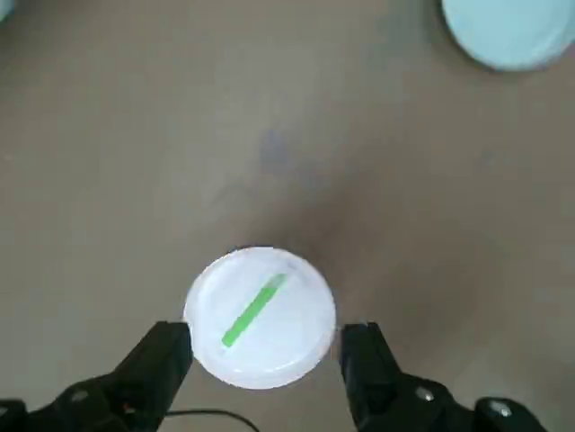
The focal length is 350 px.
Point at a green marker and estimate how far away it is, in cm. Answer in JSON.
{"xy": [253, 310], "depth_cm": 43.2}
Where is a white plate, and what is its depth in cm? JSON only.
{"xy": [300, 324], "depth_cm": 43.7}
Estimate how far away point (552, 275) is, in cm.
45.9
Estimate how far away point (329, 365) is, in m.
0.455
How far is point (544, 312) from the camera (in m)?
0.464
